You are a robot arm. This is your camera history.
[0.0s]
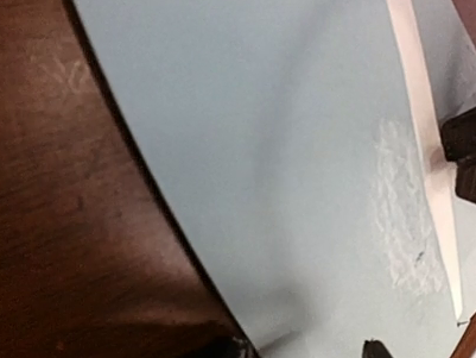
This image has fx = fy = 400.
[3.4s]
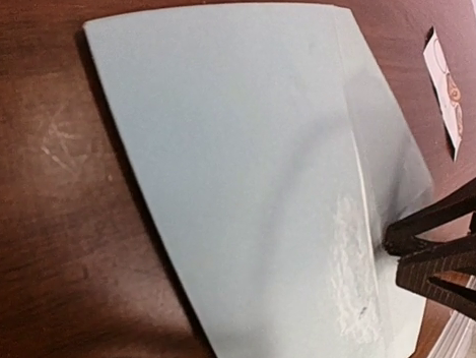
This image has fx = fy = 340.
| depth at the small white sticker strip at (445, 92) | 0.262 metres |
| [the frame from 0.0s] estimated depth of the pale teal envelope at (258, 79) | 0.093 metres |
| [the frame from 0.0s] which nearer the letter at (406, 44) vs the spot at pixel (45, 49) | the spot at pixel (45, 49) |
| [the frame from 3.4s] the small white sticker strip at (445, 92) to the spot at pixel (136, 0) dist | 0.280 metres |
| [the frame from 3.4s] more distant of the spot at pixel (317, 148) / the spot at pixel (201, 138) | the spot at pixel (317, 148) |
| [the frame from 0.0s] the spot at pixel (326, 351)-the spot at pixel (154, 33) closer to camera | the spot at pixel (154, 33) |
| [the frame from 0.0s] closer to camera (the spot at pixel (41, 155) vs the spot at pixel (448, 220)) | the spot at pixel (41, 155) |
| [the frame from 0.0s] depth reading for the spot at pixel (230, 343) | 0.098 metres |
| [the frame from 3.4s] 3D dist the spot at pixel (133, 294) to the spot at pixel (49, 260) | 0.023 metres |
